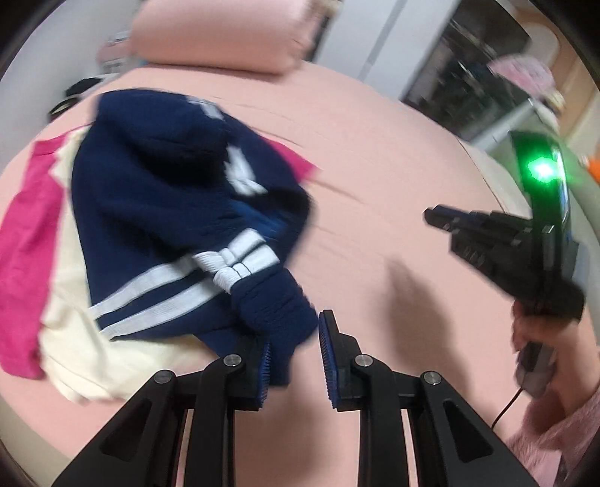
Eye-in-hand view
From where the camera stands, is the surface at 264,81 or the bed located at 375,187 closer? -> It's the bed located at 375,187.
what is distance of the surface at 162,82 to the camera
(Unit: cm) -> 41.5 cm, roughly.
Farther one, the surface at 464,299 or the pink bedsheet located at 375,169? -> I think the pink bedsheet located at 375,169.
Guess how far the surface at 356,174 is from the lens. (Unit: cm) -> It's about 40.6 cm away.
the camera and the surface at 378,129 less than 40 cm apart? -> no
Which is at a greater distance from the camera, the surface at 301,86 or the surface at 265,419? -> That would be the surface at 301,86.
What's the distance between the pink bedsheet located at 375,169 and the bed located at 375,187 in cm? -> Somewhere around 7.2 cm.
